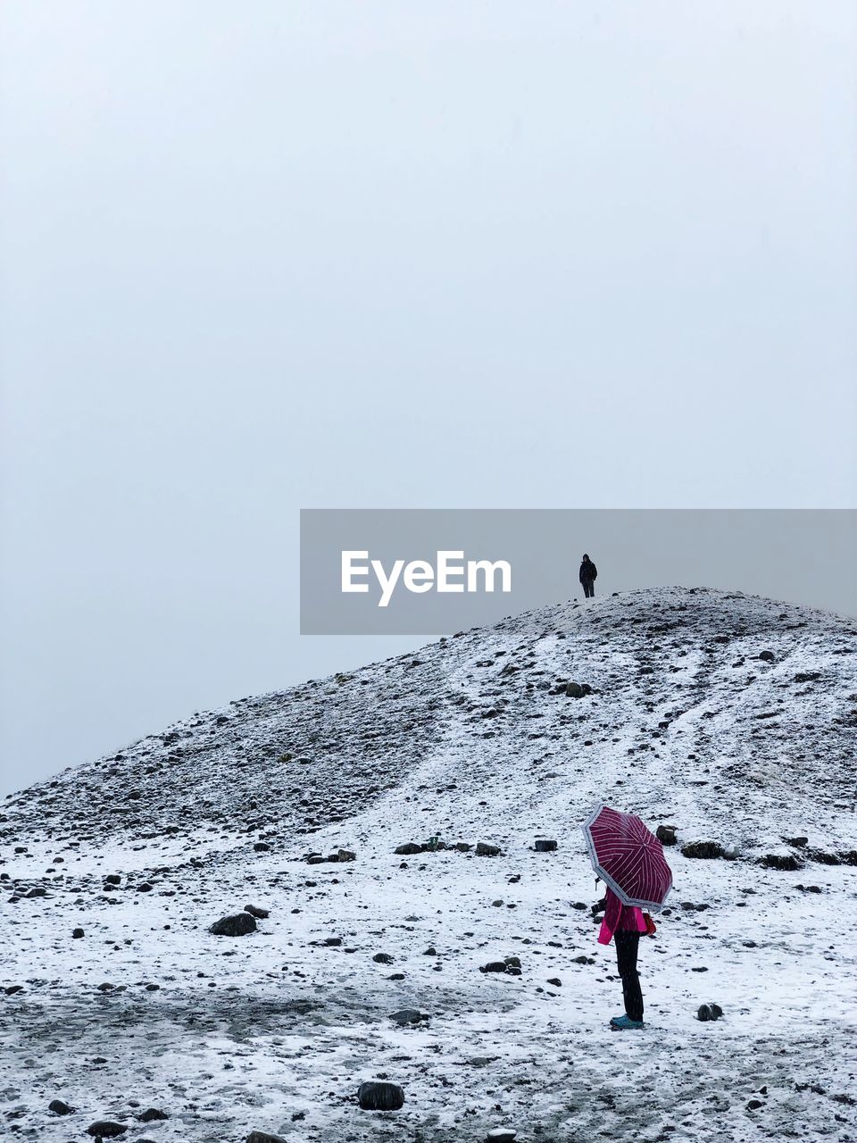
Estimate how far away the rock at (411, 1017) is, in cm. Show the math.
Endpoints: (388, 1017), (429, 1018)
True size ≈ 40.3 cm
Apparent size = sqrt((429 - 388)^2 + (1018 - 1017)^2) = 41 px
Focal length ≈ 1010 px
Distance = focal length * true size / apparent size = 1010 * 40.3 / 41 = 992.8 cm
